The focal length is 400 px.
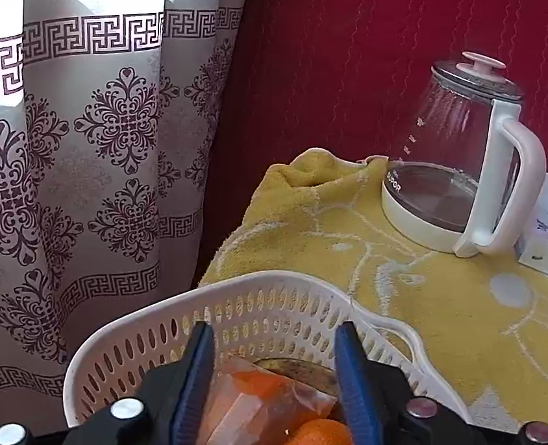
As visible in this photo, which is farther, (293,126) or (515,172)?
(293,126)

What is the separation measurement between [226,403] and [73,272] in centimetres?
48.9

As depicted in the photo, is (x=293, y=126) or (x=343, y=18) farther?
(x=293, y=126)

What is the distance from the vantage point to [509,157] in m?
0.326

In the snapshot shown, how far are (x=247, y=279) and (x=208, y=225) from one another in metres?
0.810

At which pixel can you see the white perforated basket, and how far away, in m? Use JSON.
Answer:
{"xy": [146, 335], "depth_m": 0.192}

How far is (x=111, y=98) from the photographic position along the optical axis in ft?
1.528

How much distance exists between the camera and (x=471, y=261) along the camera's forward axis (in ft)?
1.319

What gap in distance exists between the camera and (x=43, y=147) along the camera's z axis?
0.443m

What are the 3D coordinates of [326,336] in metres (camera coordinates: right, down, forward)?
(0.032, 0.069, 0.234)

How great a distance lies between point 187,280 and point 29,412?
0.472 m

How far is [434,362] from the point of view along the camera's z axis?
27.8 cm

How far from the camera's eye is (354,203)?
455 millimetres

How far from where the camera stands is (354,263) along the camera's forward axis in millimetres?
359

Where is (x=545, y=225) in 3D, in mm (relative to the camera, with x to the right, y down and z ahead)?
(319, 1, 392)

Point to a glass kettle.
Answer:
(461, 159)

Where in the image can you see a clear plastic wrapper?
[256,425]

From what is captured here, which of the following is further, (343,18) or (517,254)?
(343,18)

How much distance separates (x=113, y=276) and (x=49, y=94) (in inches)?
12.24

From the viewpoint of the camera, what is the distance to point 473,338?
0.980 ft
